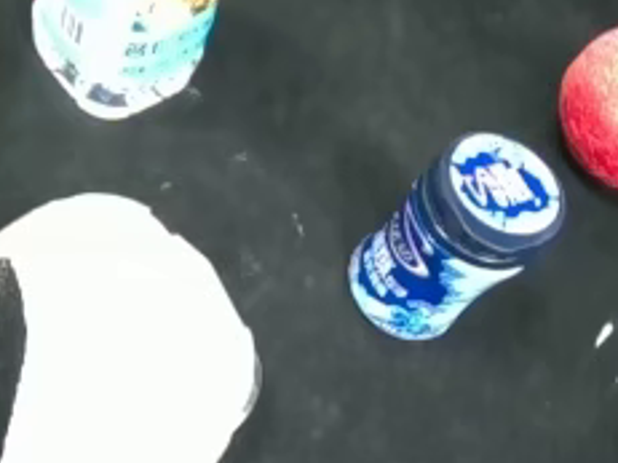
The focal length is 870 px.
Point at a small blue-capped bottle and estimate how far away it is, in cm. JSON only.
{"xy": [477, 223], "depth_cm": 27.9}
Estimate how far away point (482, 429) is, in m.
0.337
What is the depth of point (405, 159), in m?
0.385
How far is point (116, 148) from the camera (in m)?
0.335
